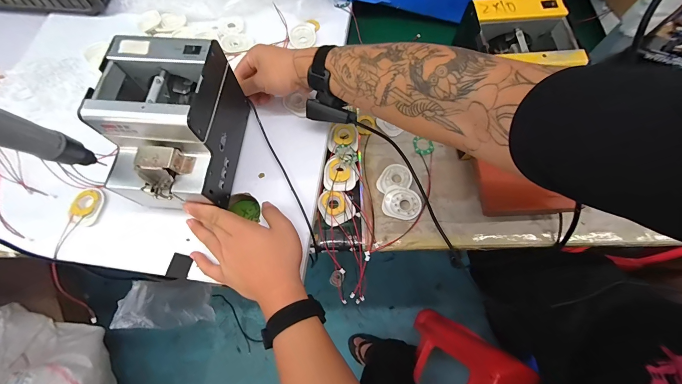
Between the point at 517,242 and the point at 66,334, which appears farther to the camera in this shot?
the point at 66,334

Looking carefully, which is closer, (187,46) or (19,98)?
(187,46)

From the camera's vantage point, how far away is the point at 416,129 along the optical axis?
32.5 centimetres

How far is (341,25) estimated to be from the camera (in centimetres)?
55.8

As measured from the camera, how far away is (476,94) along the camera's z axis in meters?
0.253

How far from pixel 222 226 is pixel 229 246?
0.095 feet

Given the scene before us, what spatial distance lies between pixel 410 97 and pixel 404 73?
2.4cm

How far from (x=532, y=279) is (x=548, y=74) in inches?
16.95

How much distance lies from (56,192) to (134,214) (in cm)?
13.1

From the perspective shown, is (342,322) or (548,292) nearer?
(548,292)

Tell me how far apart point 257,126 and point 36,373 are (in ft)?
2.671

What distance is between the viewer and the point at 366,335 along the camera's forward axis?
101.4cm

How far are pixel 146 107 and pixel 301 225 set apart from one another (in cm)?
23.4

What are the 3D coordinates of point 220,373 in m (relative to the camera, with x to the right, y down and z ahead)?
(-0.427, 0.642, 1.032)

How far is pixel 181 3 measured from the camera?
1.806 feet

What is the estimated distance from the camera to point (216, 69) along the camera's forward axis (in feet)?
1.194

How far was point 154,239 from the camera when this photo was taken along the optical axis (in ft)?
1.372

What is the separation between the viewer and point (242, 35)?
0.542m

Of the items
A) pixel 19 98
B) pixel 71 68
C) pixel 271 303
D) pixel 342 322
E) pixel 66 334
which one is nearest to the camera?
pixel 271 303

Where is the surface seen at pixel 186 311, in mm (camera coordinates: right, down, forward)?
(-342, 263, 642)

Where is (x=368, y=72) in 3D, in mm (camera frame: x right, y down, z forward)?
(31, -134, 328)

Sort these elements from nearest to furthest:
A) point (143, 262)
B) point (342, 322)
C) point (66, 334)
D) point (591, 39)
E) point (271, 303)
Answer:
point (271, 303), point (143, 262), point (591, 39), point (66, 334), point (342, 322)

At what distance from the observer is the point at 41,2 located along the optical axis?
560 millimetres
